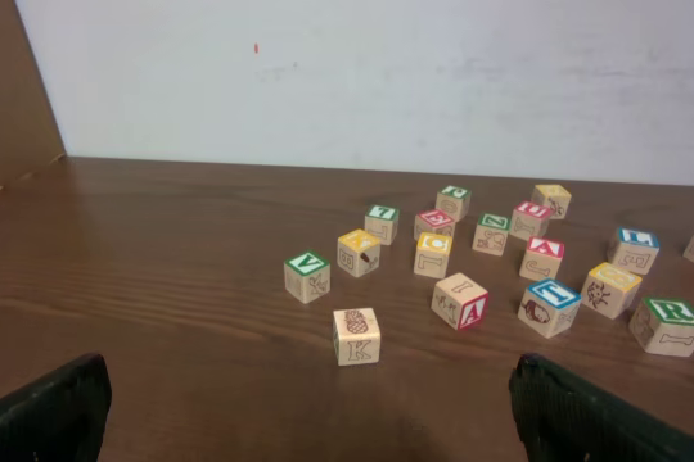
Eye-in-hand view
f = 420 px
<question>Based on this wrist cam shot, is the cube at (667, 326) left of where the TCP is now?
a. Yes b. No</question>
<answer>b.</answer>
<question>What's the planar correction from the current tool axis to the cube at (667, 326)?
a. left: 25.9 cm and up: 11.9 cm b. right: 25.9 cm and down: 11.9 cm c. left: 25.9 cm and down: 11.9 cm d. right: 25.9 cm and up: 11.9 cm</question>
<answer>b.</answer>
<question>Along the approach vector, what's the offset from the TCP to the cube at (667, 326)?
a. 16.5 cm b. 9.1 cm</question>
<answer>a.</answer>
